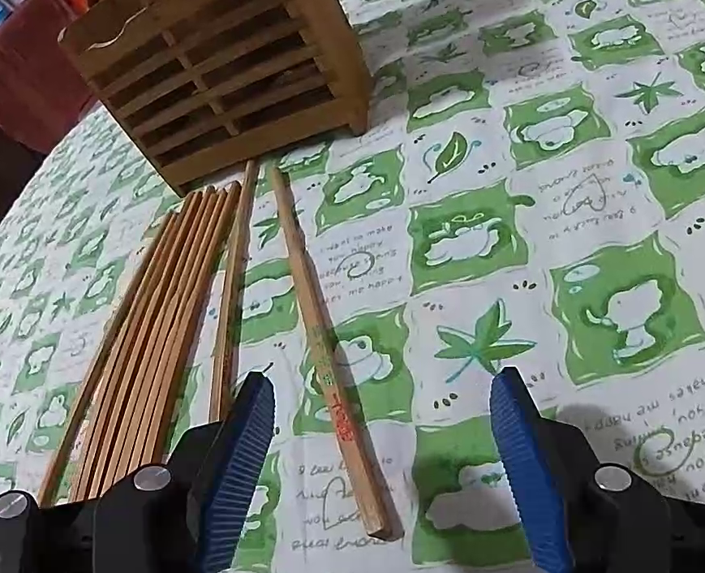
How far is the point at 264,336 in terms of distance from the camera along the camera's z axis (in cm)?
20.1

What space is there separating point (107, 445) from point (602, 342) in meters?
0.202

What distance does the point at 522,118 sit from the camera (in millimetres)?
204

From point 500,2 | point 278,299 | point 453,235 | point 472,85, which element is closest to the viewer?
point 453,235

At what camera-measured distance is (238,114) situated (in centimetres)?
26.3

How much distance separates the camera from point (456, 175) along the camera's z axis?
201 mm

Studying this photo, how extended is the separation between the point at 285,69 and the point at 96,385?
0.634ft

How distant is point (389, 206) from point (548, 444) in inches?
5.67

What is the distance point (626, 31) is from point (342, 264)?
191mm

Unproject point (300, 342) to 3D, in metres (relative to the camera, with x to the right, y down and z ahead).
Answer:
(-0.020, 0.021, 0.190)

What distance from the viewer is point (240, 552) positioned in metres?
0.146

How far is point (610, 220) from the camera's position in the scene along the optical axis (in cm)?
15.3

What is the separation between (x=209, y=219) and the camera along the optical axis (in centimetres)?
27.7

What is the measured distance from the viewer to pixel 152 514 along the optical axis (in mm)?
67

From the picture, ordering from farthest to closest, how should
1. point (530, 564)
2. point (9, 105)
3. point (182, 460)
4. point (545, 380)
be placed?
point (9, 105) → point (545, 380) → point (530, 564) → point (182, 460)

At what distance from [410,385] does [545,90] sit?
15.1 cm

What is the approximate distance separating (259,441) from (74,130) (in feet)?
2.592

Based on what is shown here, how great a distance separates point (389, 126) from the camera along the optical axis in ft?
0.819

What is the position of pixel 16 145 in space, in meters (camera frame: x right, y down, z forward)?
(-1.635, -0.643, 1.946)

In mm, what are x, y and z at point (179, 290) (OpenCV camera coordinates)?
(-88, 3, 244)

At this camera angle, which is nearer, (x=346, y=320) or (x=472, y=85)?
(x=346, y=320)

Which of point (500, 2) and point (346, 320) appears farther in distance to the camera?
point (500, 2)

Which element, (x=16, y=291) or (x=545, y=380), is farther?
(x=16, y=291)
